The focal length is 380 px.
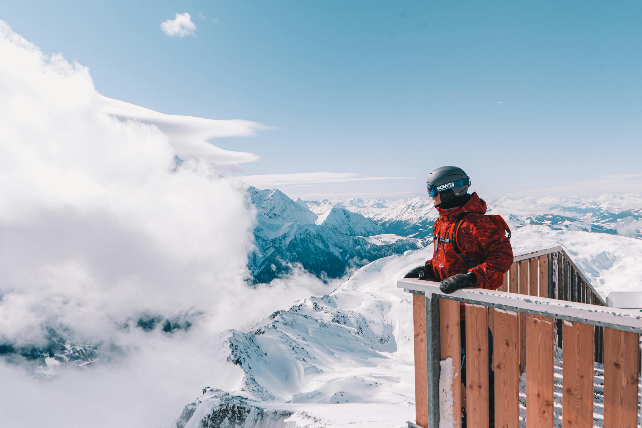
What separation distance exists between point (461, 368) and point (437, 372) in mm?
273

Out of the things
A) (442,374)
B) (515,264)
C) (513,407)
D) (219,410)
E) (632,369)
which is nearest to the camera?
(632,369)

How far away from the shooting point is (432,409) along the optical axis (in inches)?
148

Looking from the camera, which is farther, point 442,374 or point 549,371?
point 442,374

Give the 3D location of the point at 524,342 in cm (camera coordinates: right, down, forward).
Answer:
(223, 141, 389)

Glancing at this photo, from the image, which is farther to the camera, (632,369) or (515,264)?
(515,264)

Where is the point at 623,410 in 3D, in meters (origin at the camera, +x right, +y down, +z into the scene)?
(2.13, 1.38, 2.43)

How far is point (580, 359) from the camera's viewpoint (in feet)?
8.46

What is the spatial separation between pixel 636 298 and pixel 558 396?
19.0 ft

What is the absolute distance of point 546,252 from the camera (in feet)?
20.9

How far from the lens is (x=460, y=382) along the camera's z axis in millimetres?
3524

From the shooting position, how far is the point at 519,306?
2.88 meters

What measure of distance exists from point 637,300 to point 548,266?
3.14 m

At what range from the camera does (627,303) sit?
25.1 ft

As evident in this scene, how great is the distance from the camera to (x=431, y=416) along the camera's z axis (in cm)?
378

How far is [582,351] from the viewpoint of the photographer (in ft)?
8.43

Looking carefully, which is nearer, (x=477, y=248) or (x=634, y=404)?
(x=634, y=404)

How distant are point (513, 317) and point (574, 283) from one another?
5.88 meters

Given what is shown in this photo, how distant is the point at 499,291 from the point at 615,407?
1529 millimetres

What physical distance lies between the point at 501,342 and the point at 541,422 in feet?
2.21

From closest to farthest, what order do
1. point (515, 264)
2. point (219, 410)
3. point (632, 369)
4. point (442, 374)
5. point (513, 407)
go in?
point (632, 369)
point (513, 407)
point (442, 374)
point (515, 264)
point (219, 410)

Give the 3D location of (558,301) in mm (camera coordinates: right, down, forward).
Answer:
(1827, 678, 2722)

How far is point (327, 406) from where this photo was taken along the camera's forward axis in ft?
118
